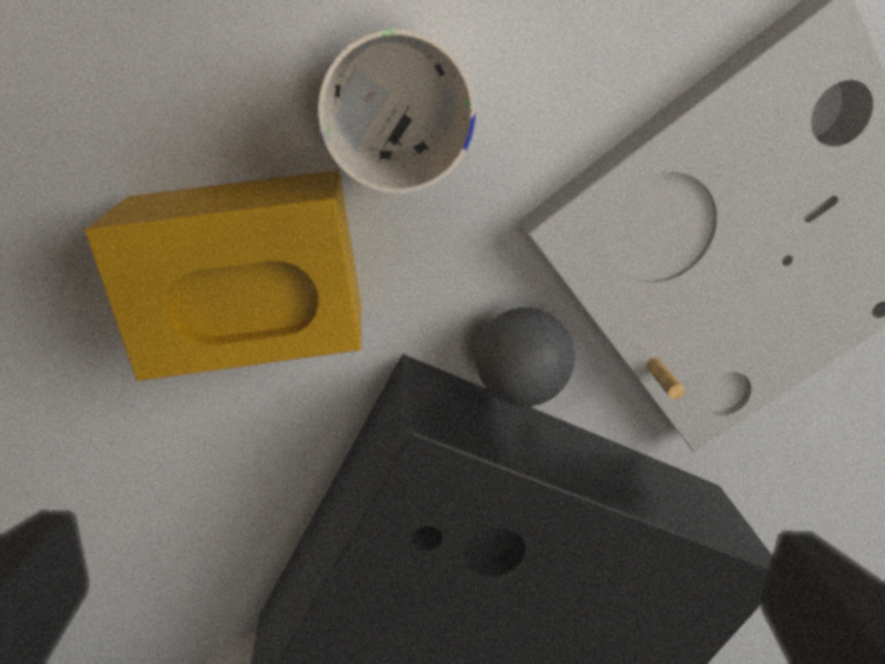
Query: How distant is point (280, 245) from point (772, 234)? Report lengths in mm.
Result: 200
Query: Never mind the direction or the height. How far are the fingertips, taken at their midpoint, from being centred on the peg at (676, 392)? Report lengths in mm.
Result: 140
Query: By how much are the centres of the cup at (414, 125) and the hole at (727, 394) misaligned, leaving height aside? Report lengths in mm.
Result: 200
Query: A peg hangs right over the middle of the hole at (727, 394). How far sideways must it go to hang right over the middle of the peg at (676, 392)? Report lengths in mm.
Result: 42
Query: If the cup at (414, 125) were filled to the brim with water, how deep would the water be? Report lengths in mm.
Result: 47
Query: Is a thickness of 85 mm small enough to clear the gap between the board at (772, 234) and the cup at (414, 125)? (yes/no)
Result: No.
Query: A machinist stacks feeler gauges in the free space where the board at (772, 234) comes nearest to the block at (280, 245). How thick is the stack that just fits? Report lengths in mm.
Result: 71
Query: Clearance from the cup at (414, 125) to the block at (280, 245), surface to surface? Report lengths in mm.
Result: 10
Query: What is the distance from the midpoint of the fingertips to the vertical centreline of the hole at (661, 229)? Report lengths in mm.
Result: 113
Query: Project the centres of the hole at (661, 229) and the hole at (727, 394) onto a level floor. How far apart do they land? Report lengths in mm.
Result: 92
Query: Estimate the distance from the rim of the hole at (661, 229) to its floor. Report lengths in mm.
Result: 3
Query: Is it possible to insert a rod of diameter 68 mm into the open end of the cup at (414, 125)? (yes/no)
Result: No.
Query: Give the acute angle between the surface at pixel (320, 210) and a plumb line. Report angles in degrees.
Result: 90
